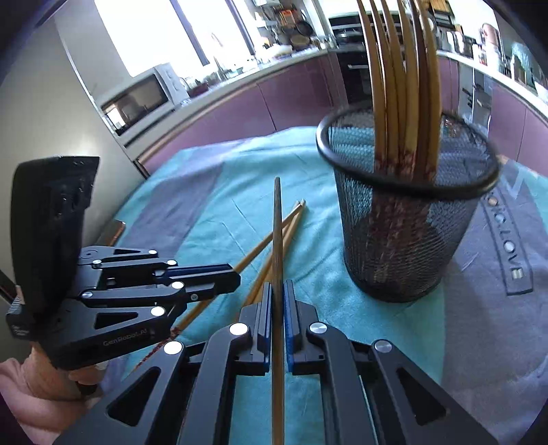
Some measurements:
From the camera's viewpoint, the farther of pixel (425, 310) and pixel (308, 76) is pixel (308, 76).
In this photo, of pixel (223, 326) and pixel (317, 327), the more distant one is pixel (223, 326).
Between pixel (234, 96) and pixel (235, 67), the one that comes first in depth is pixel (234, 96).
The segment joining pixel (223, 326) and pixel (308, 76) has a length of 69 inches.
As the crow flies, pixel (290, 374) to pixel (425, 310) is 4 inches.
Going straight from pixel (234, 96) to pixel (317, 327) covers 37 inches.
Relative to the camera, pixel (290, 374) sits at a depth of 4 inches.
